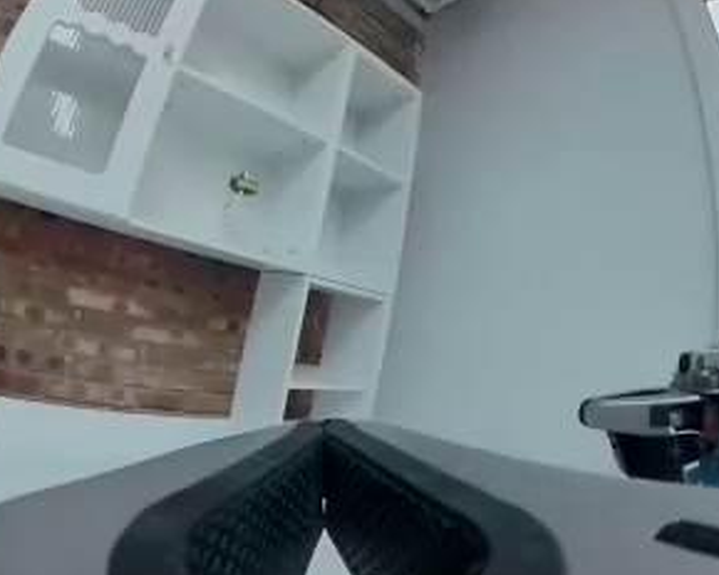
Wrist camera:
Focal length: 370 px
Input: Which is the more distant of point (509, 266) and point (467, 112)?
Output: point (467, 112)
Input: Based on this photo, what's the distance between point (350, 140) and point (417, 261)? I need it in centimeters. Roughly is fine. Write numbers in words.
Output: fifty-one centimetres
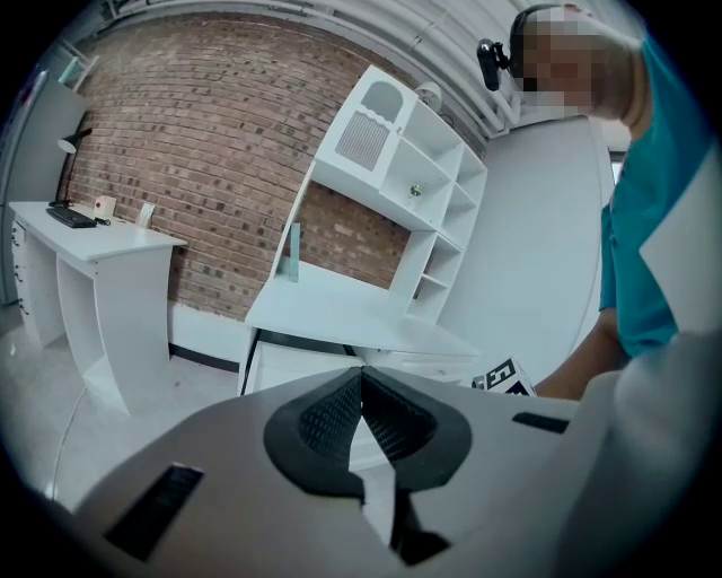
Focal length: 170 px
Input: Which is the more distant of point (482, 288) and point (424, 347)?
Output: point (482, 288)
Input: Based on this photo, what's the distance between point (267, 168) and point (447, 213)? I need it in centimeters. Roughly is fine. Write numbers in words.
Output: one hundred twenty-three centimetres
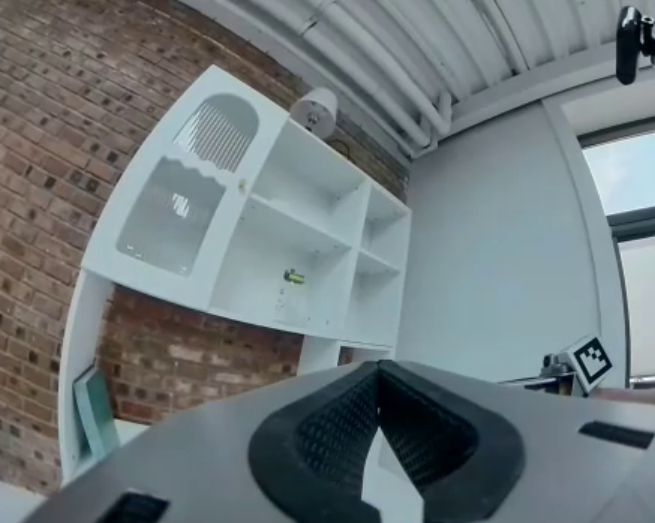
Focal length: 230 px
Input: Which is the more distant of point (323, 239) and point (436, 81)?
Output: point (436, 81)
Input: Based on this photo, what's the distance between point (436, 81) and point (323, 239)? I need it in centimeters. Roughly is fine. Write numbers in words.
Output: one hundred forty-seven centimetres
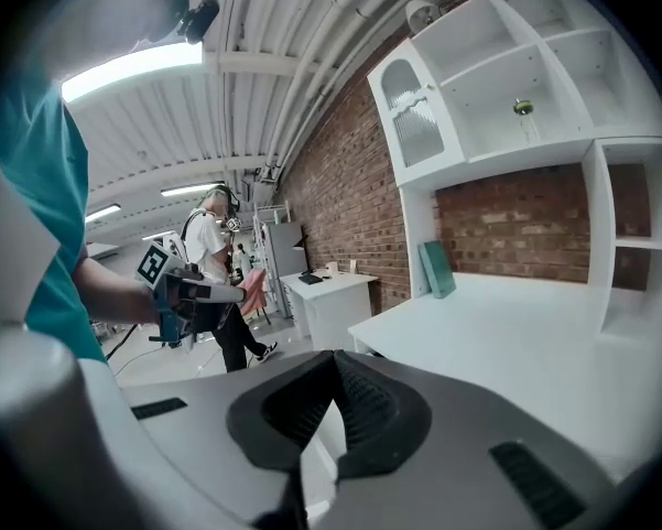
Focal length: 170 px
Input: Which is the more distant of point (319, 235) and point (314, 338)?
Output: point (319, 235)
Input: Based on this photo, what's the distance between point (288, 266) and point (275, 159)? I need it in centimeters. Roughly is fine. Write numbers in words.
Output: two hundred three centimetres
